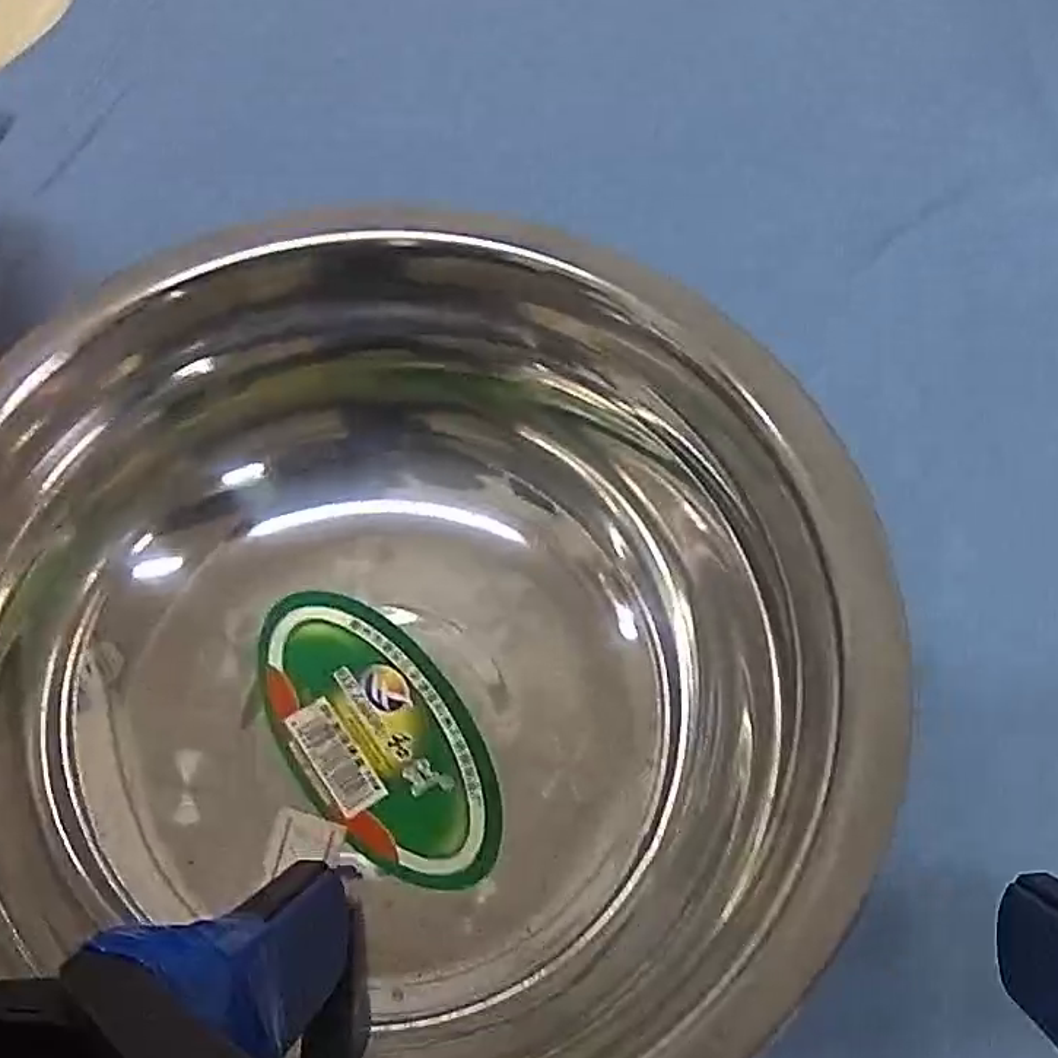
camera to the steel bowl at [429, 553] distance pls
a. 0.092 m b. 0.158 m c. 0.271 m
b

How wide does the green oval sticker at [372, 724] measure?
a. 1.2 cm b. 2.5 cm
b

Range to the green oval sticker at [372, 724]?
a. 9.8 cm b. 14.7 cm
b

